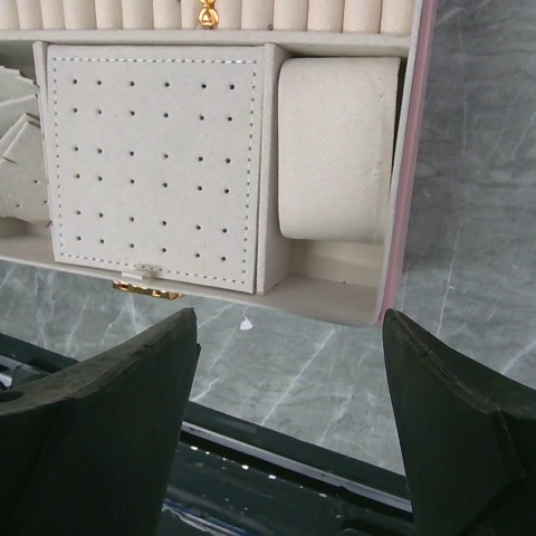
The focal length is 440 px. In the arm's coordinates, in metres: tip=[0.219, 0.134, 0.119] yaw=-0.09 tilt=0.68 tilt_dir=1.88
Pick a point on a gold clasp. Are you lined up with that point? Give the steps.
Gold clasp: at (208, 16)
Spot straight below the gripper: (334, 272)
Offset right in the picture ≈ -0.046 m
Offset up in the picture ≈ 0.107 m
Picture right, in the arm's axes = (cos(yaw), sin(yaw)) = (cos(-0.09), sin(-0.09)) = (0.996, -0.090)
Picture up, in the arm's axes = (-sin(yaw), cos(yaw)) = (0.090, 0.996)
Move = offset right * picture right + offset up * picture up = -0.046 * (0.996, -0.090) + 0.107 * (0.090, 0.996) = (-0.036, 0.111) m
New position = tip + move = (0.219, 0.134) + (-0.036, 0.111) = (0.183, 0.245) m
Distance to move = sqrt((-0.036)^2 + 0.111^2) = 0.117 m
Lined up (within 0.02 m)? 0.117 >= 0.02, so no
